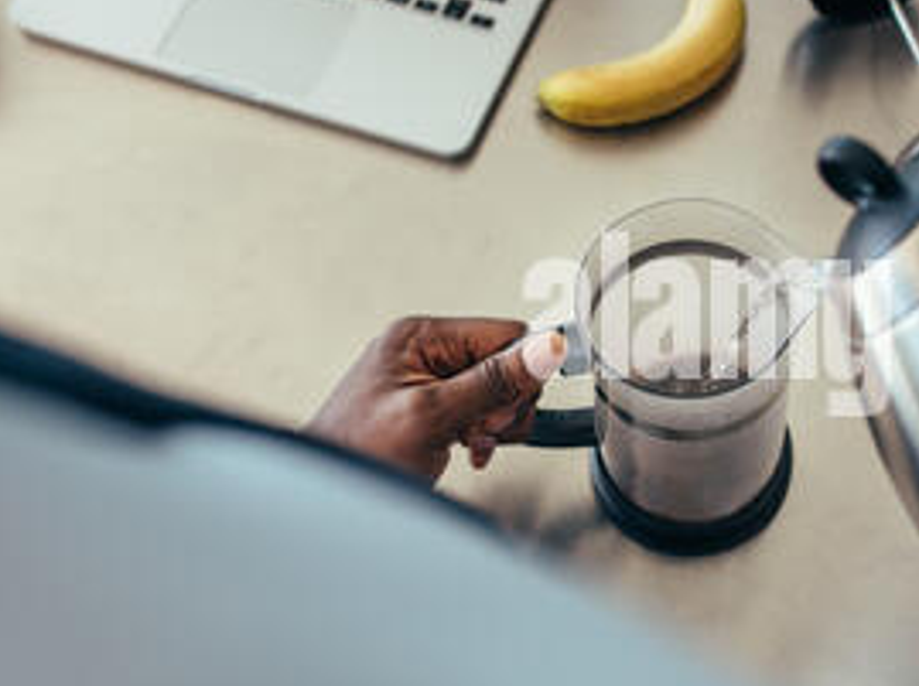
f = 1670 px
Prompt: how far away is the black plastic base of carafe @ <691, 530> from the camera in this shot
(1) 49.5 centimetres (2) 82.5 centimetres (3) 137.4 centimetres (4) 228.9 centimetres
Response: 2

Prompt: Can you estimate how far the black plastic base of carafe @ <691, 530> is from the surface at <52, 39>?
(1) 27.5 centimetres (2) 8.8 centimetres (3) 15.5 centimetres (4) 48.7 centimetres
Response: 4

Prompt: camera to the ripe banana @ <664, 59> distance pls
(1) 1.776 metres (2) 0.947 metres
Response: 2

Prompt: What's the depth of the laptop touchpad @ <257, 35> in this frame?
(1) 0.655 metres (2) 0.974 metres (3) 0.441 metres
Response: 2

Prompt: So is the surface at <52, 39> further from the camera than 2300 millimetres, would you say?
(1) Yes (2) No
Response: 2

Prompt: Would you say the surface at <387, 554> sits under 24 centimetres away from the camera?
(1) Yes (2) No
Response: 2

